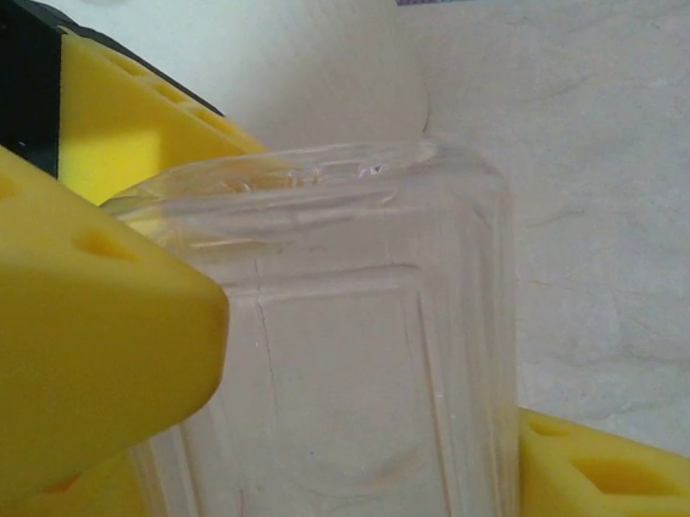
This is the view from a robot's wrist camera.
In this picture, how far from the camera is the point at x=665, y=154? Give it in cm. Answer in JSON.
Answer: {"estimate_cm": 34.4}
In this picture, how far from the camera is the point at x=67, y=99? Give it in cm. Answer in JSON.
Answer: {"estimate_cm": 10.5}
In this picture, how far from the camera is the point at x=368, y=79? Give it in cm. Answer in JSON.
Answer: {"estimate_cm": 38.3}
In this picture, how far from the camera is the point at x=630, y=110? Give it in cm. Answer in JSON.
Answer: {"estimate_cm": 37.6}
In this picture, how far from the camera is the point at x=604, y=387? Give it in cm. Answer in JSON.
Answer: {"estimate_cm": 28.5}
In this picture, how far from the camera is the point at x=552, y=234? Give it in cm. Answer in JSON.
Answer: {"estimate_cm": 35.1}
